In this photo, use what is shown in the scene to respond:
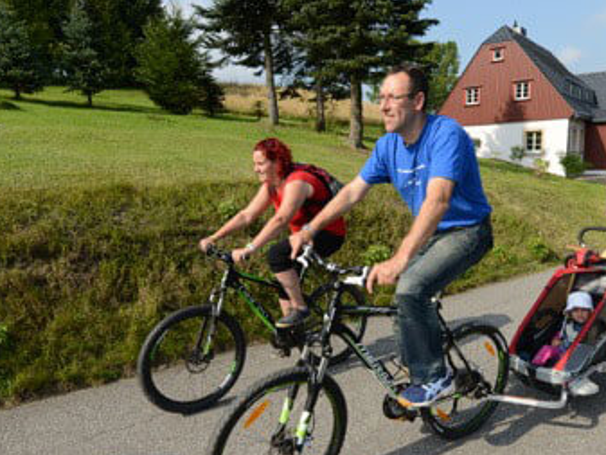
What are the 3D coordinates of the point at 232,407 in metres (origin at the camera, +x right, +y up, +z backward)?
(-0.36, -0.95, -2.56)

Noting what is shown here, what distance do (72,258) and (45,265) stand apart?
280mm

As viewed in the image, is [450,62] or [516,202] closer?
[516,202]

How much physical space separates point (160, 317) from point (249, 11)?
2525 centimetres

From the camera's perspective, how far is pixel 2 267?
541cm

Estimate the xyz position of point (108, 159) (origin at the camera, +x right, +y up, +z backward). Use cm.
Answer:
(-393, 137, -1056)

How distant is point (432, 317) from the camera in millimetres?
3133

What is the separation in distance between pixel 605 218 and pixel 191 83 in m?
23.6

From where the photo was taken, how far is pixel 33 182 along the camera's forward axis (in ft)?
24.6

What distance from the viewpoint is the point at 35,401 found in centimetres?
435

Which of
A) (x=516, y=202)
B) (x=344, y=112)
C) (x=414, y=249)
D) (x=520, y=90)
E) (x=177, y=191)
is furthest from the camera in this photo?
(x=344, y=112)

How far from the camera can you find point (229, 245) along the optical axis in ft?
22.9

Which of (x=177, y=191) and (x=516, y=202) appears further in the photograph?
(x=516, y=202)

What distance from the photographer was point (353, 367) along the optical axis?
191 inches

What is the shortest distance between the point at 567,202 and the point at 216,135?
13.5m

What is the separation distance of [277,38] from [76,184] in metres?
27.0

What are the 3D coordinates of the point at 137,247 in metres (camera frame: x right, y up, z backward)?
(-2.00, -0.26, -6.21)

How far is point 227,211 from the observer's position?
7.39 m

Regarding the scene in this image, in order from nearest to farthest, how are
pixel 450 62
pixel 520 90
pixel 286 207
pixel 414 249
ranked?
1. pixel 414 249
2. pixel 286 207
3. pixel 520 90
4. pixel 450 62

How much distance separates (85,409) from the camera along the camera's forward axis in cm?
417

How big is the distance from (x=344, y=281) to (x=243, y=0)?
1068 inches

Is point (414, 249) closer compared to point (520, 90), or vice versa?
point (414, 249)

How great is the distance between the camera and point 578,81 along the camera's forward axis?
37.4m
